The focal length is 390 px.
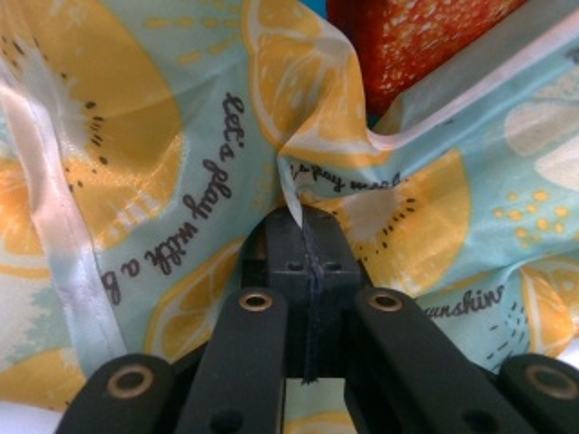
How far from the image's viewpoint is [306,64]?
0.282ft

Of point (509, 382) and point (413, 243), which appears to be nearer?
point (509, 382)

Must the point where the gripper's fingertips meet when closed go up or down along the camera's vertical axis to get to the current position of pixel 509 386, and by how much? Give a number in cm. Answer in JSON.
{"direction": "down", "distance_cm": 1.7}

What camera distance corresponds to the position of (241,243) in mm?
96

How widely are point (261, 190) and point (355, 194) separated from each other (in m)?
0.029

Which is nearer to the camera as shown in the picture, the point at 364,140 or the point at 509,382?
the point at 509,382

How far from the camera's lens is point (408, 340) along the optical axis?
0.064m

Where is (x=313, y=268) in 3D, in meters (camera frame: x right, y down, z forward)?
(0.005, 0.011, 0.082)

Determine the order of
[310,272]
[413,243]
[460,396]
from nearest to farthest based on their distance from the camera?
[460,396] → [310,272] → [413,243]

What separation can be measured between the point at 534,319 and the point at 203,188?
0.112 m

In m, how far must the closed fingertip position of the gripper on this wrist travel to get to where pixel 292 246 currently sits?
0.026

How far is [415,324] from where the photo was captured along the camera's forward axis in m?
0.068

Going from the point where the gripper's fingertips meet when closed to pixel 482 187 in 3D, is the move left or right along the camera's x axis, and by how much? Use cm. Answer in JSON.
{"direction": "right", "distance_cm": 5.0}

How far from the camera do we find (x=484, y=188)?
0.349ft

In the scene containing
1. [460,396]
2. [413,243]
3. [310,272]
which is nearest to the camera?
[460,396]

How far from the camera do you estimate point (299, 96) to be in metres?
0.089

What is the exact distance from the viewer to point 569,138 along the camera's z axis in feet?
0.343

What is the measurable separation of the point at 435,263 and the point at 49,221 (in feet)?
0.305

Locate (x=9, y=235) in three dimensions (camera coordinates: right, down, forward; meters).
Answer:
(-0.065, 0.004, 0.085)

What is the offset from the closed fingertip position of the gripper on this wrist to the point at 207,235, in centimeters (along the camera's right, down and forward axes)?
(-1.9, -0.3, -2.3)

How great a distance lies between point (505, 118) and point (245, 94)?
0.066 m

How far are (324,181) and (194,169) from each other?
0.106 ft

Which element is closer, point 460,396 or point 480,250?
point 460,396

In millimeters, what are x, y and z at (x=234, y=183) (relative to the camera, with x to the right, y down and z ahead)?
(-13, -8, 90)

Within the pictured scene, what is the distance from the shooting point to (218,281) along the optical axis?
9.4 cm

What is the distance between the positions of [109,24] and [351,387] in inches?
3.77

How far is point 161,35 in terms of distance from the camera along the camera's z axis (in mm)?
75
